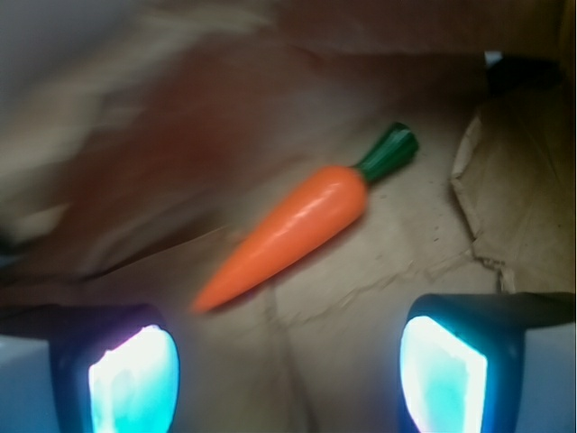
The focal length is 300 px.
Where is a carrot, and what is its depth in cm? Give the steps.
Position in the image: (329, 200)
Opposite edges: (194, 302), (414, 137)
Apparent span = sqrt((414 - 194)^2 + (302 - 137)^2) = 275 px
True span: about 13.1 cm
Depth = focal length * true span / apparent span = 300 * 13.1 / 275 = 14.3 cm
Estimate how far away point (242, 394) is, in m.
0.140
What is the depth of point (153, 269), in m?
0.160
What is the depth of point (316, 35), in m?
0.110
